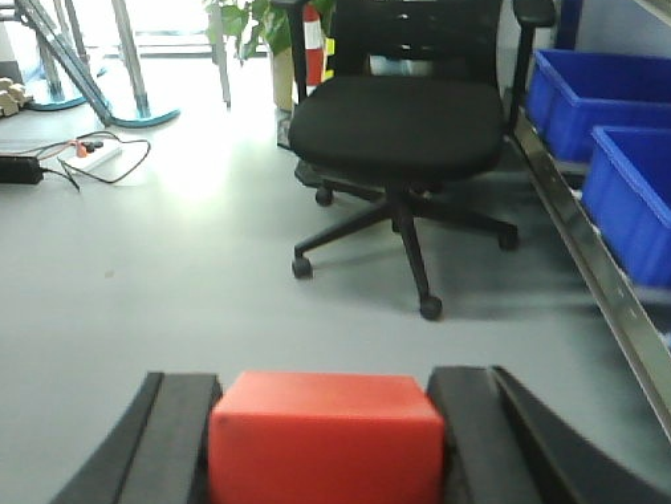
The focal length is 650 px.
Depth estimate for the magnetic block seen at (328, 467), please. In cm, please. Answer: 8.9 centimetres.
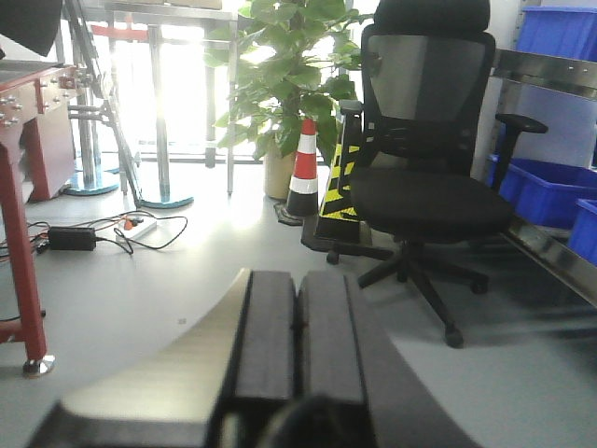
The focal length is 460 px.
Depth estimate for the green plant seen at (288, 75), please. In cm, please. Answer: 215.8 centimetres.
